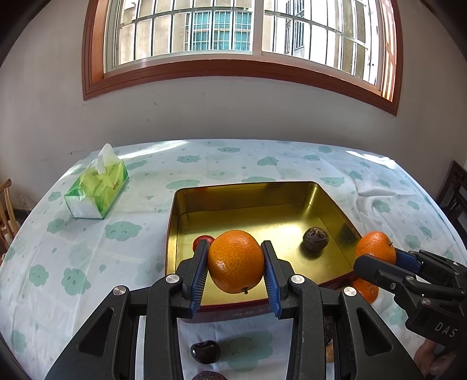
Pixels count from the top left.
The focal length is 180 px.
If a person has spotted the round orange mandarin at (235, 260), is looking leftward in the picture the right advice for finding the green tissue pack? yes
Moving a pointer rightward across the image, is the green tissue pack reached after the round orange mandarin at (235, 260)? no
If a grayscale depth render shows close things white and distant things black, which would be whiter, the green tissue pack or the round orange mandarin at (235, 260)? the round orange mandarin
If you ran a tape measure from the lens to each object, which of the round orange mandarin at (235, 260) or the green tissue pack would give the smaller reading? the round orange mandarin
